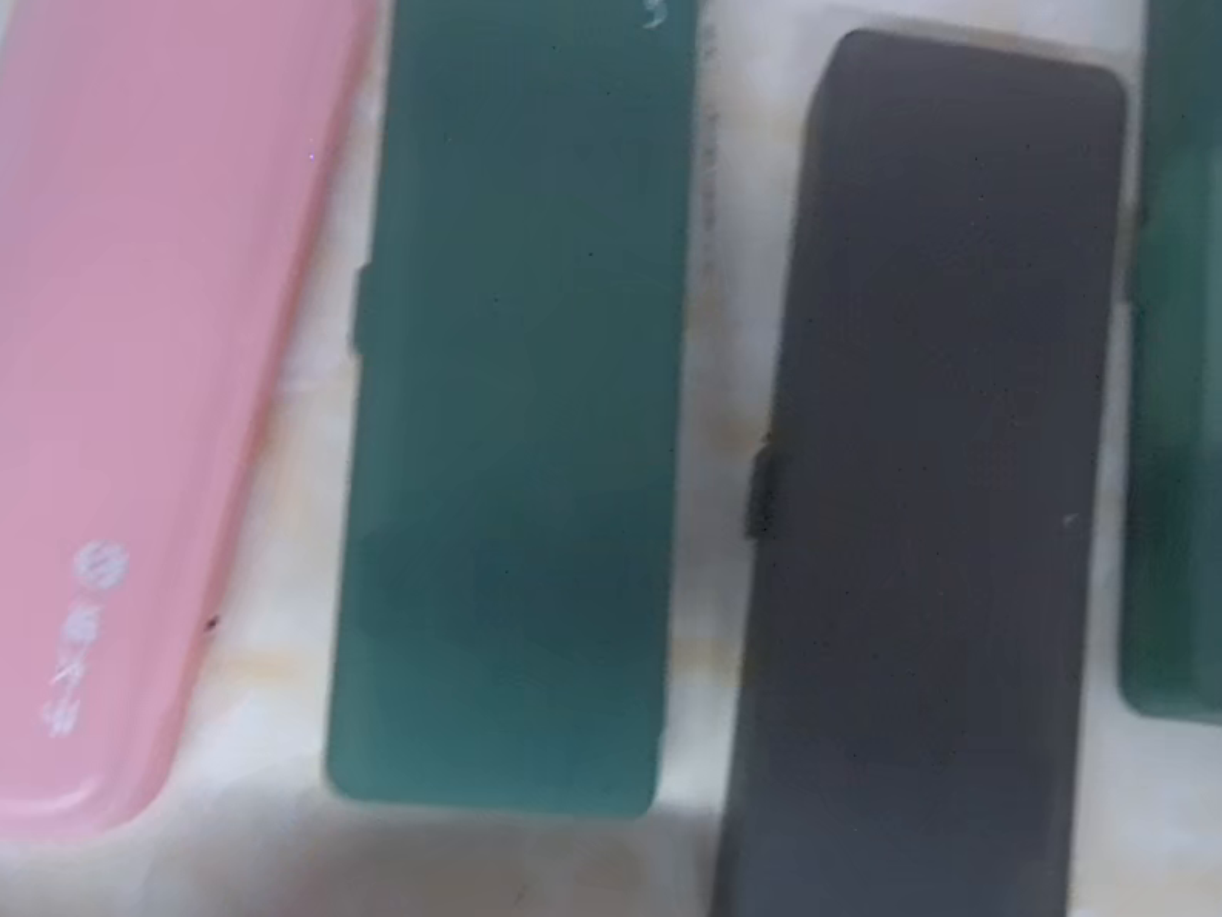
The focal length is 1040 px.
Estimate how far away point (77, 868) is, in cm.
23.2
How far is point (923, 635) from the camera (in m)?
0.221
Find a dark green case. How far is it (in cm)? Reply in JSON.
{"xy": [496, 698], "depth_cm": 21.8}
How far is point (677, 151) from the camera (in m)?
0.234
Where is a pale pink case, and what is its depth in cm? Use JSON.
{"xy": [127, 230], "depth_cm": 23.6}
